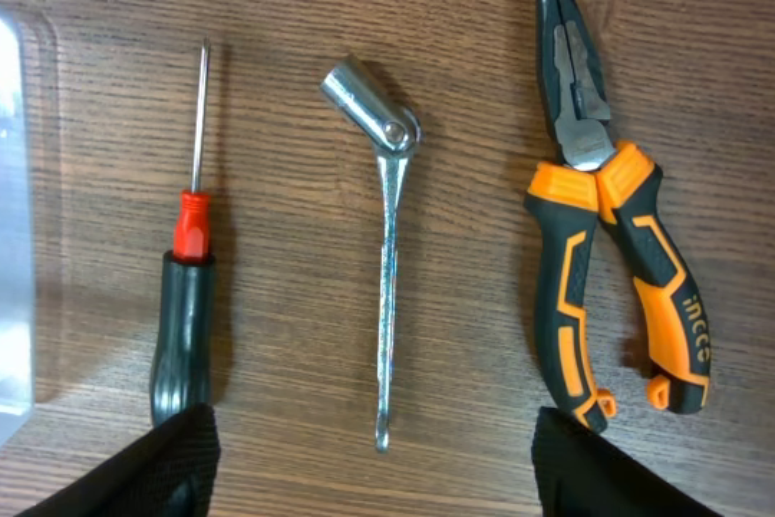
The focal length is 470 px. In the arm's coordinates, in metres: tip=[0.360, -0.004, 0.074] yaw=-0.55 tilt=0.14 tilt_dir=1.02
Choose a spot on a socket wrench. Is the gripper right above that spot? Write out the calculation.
Socket wrench: at (386, 246)
Where the gripper would land: (376, 289)
Gap right in the image: about 0.003 m
Gap up in the image: about 0.017 m
Image right, in the arm's axes = (cos(yaw), sin(yaw)) = (cos(-0.55), sin(-0.55)) = (0.853, -0.523)
Image up, in the arm's axes = (-sin(yaw), cos(yaw)) = (0.523, 0.853)
Move = gap right * image right + gap up * image up = 0.003 * (0.853, -0.523) + 0.017 * (0.523, 0.853) = (0.011, 0.013) m
Target = tip + move = (0.360, -0.004) + (0.011, 0.013) = (0.371, 0.009) m
Distance to move = sqrt(0.011^2 + 0.013^2) = 0.017 m
Lined up (within 0.02 m)? 0.017 < 0.02, so yes
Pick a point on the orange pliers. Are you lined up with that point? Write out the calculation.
Orange pliers: at (658, 262)
Where the gripper would land: (376, 289)
Gap right in the image: about 0.092 m
Gap up in the image: about 0.016 m
Image right, in the arm's axes = (cos(yaw), sin(yaw)) = (cos(-0.55), sin(-0.55)) = (0.853, -0.523)
Image up, in the arm's axes = (-sin(yaw), cos(yaw)) = (0.523, 0.853)
Move = gap right * image right + gap up * image up = 0.092 * (0.853, -0.523) + 0.016 * (0.523, 0.853) = (0.087, -0.034) m
Target = tip + move = (0.360, -0.004) + (0.087, -0.034) = (0.447, -0.038) m
Distance to move = sqrt(0.087^2 + (-0.034)^2) = 0.093 m
Lined up (within 0.02 m)? 0.093 >= 0.02, so no
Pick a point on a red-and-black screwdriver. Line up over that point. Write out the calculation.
Red-and-black screwdriver: at (185, 310)
Where the gripper would land: (376, 289)
Gap right in the image: about -0.069 m
Gap up in the image: about -0.005 m
Image right, in the arm's axes = (cos(yaw), sin(yaw)) = (cos(-0.55), sin(-0.55)) = (0.853, -0.523)
Image up, in the arm's axes = (-sin(yaw), cos(yaw)) = (0.523, 0.853)
Move = gap right * image right + gap up * image up = -0.069 * (0.853, -0.523) + (-0.005) * (0.523, 0.853) = (-0.061, 0.032) m
Target = tip + move = (0.360, -0.004) + (-0.061, 0.032) = (0.299, 0.028) m
Distance to move = sqrt((-0.061)^2 + 0.032^2) = 0.069 m
Lined up before moving (within 0.02 m)? 0.069 >= 0.02, so no
